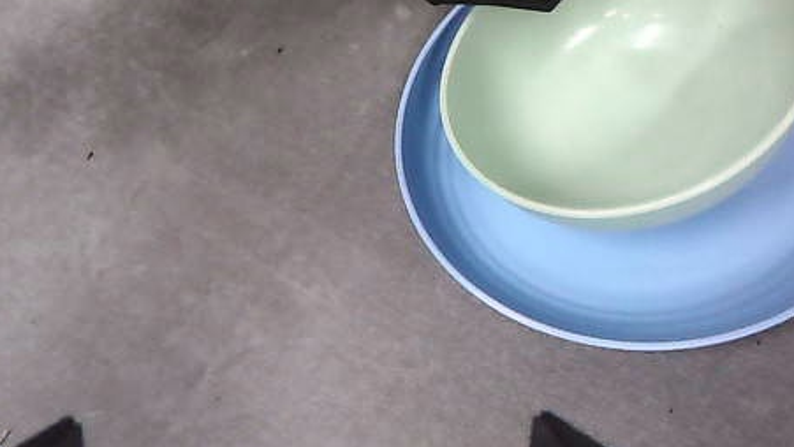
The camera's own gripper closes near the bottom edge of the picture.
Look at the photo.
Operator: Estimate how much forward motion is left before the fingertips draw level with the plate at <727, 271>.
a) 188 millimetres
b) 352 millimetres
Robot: a
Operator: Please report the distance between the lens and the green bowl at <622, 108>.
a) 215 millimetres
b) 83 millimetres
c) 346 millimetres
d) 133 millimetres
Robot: c
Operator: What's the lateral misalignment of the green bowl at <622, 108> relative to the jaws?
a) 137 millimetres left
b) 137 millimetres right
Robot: b
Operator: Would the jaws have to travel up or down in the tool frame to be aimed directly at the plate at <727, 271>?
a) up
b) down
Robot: b
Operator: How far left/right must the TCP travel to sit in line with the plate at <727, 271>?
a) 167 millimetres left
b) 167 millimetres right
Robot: b
